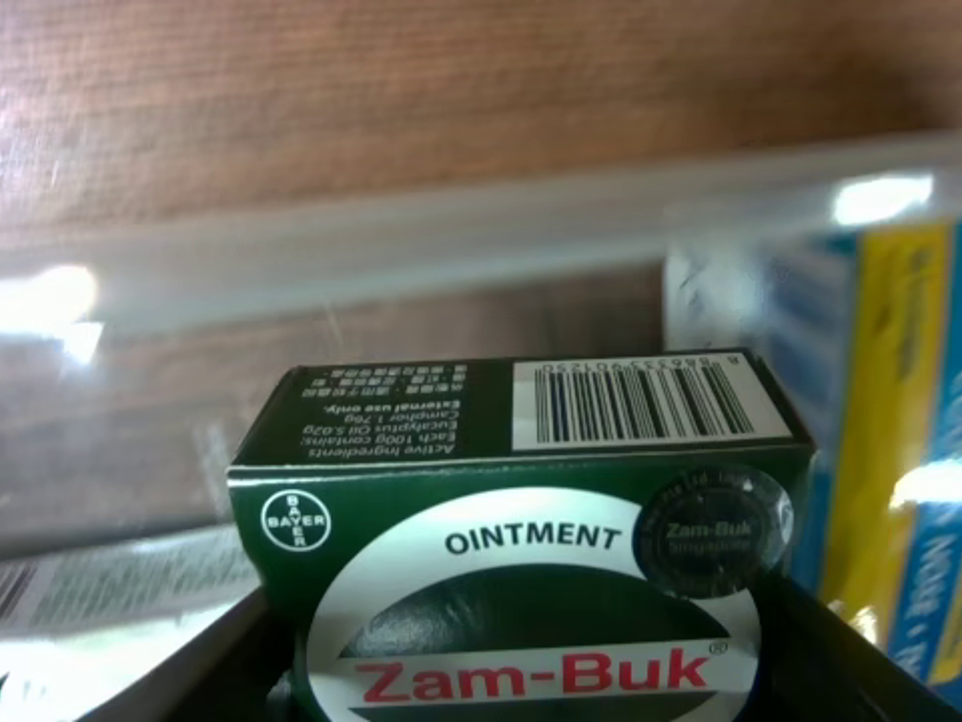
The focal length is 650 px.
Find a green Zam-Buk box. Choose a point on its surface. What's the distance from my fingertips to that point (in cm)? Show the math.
Where the fingertips would meet: at (531, 593), depth ≈ 9.5 cm
Green Zam-Buk box: at (516, 518), depth ≈ 6.7 cm
Forward = object depth − fingertip depth = 6.7 − 9.5 = -2.8 cm
Right of the fingertips ≈ -0.1 cm
Down from the fingertips ≈ -1.8 cm
Distance = √(forward² + right² + down²) = √((-2.8)² + (-0.1)² + (-1.8)²) = 3.3 cm
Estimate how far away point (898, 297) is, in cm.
8.6
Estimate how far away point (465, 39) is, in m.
0.132
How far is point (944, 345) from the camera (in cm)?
8.6
